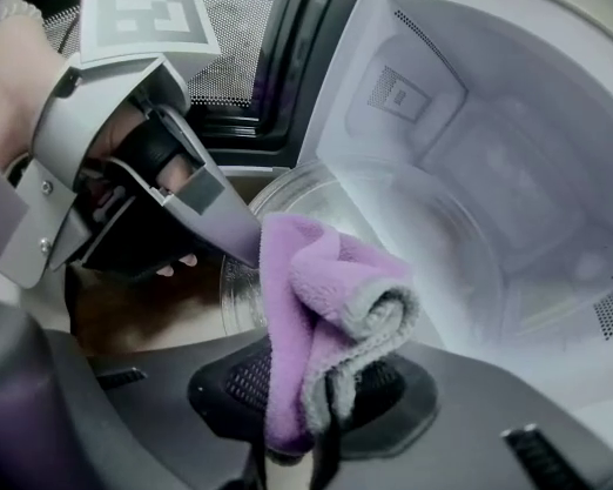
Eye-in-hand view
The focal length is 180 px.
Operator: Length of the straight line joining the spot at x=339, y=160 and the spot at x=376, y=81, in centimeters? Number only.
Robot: 11.5
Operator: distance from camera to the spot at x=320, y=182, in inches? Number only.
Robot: 6.6
